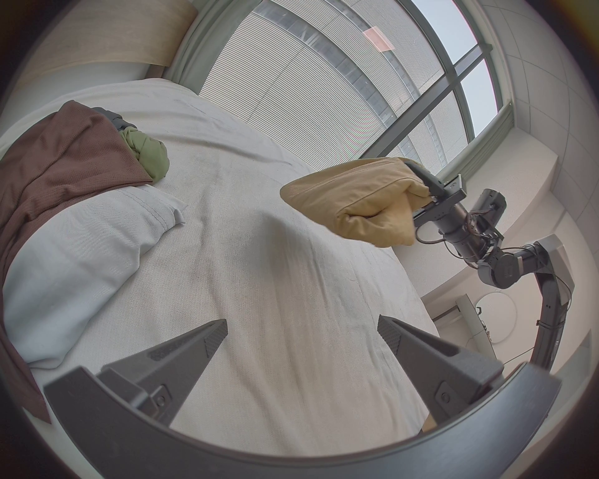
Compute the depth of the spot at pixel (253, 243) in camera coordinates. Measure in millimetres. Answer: 273 millimeters
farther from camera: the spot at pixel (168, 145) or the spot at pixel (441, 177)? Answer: the spot at pixel (441, 177)
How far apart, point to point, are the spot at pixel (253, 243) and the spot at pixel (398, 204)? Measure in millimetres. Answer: 227 millimeters
